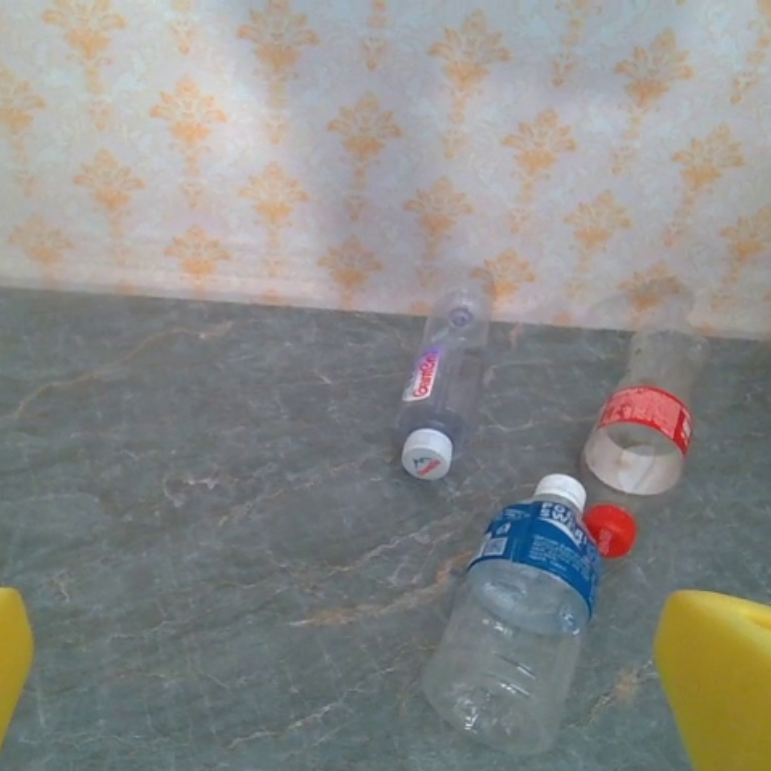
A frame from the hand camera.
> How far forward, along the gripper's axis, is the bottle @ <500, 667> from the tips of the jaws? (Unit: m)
In the gripper's forward direction, the gap from the tips to the bottle @ <500, 667> measures 0.142 m.
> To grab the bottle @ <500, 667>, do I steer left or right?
The bottle @ <500, 667> is positioned to the gripper's right.
